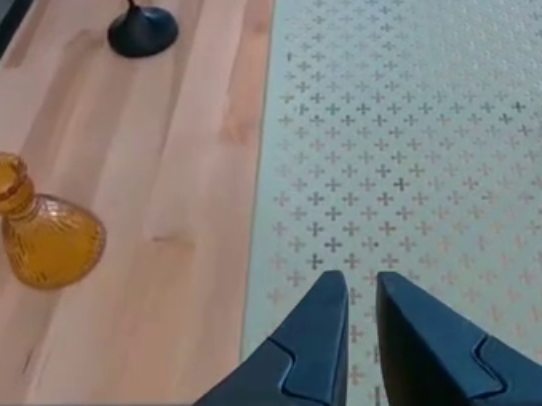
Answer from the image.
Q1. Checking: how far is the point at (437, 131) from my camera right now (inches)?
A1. approx. 10.0 in

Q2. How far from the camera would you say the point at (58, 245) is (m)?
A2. approx. 0.376 m

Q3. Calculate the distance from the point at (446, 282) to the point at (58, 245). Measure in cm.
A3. approx. 27.5 cm

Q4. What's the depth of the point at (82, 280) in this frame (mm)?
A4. approx. 388 mm

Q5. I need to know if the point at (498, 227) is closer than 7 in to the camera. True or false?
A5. false

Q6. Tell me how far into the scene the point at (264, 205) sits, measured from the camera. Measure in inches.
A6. approx. 9.5 in

